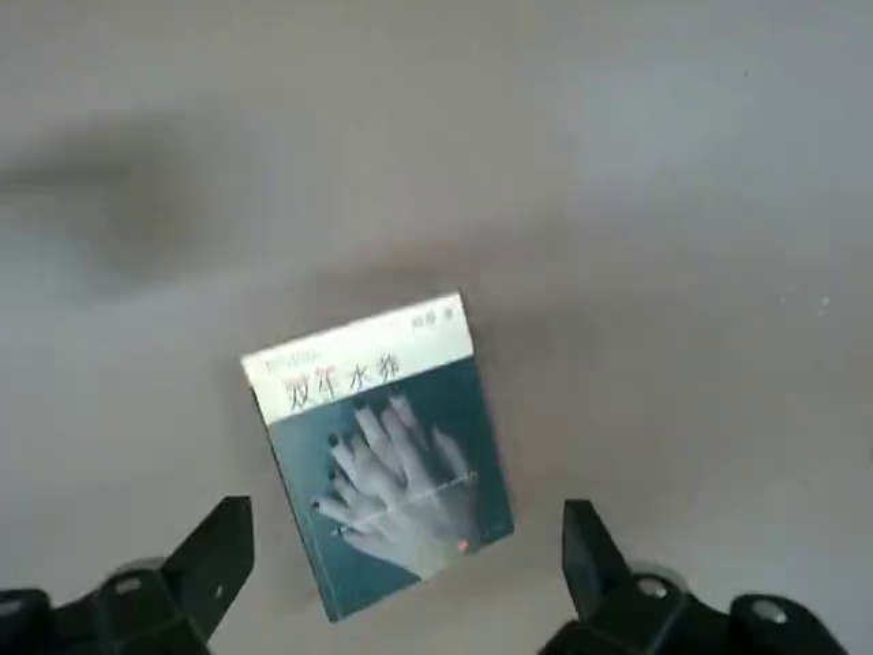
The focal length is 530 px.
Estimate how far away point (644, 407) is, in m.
0.472
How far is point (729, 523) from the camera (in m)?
0.512
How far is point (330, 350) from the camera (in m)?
0.382
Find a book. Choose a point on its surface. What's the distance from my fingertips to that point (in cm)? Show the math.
Where the fingertips would meet: pixel (410, 506), depth: about 15.6 cm
Book: pixel (371, 403), depth: about 39.7 cm
Ahead = object depth - fingertip depth = 39.7 - 15.6 = 24.1 cm
Right of the fingertips: about -4.2 cm
Down from the fingertips: about 0.0 cm
Total distance = sqrt(ahead^2 + right^2 + down^2) = sqrt(24.1^2 + (-4.2)^2 + 0.0^2) = 24.5 cm
